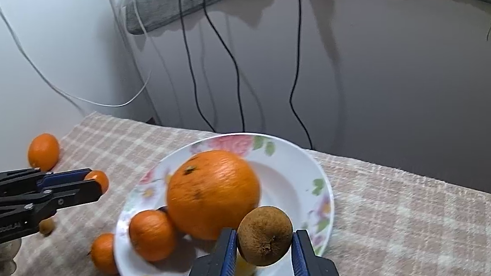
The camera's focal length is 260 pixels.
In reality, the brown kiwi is 1.0in wide.
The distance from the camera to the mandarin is 6.9in.
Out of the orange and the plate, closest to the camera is the plate.
